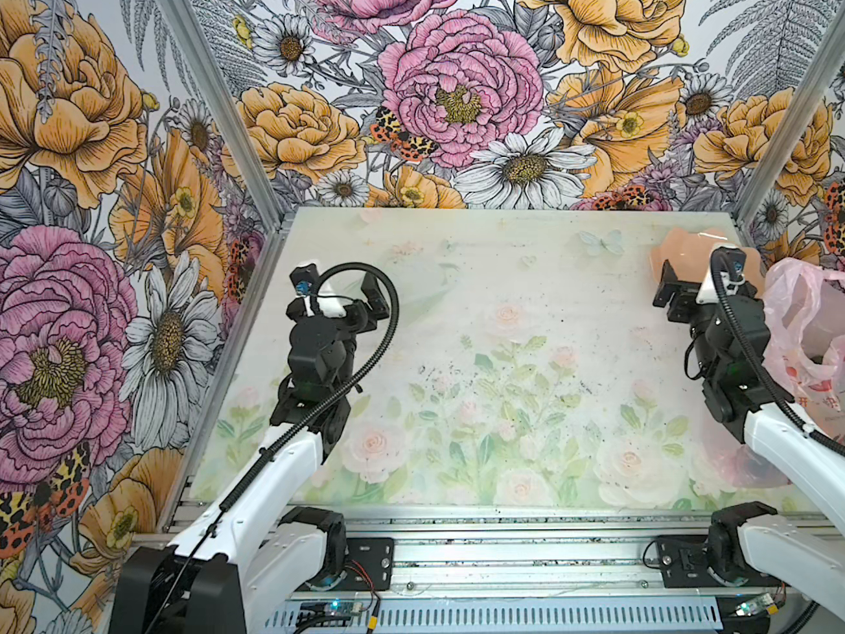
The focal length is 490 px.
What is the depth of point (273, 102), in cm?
103.4
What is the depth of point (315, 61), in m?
0.967
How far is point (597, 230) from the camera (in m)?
1.220
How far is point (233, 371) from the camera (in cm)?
97.3
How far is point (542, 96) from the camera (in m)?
1.031
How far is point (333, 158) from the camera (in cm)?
114.9
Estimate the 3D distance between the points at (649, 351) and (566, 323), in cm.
17.7
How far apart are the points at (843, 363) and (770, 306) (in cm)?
23.0
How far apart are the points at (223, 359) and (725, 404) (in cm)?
95.3
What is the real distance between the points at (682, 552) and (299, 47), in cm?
110.1
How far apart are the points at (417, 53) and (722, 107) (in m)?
0.648
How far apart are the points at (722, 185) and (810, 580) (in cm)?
90.0
